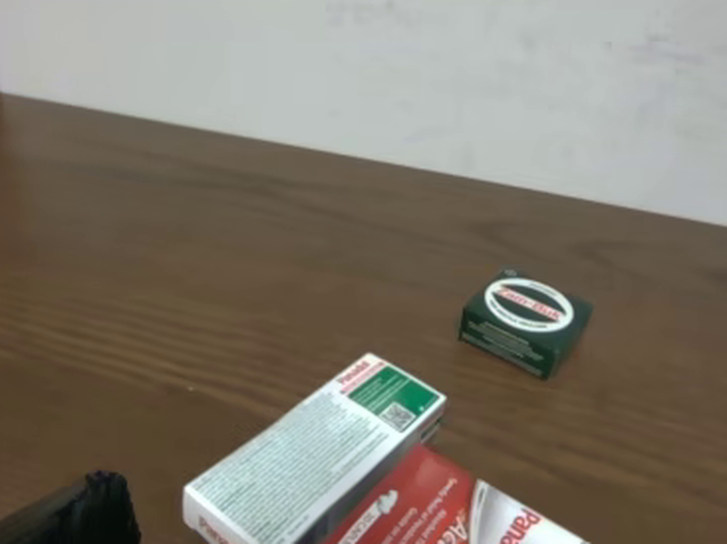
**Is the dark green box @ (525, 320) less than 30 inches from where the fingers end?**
yes

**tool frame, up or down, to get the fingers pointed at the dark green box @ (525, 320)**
down

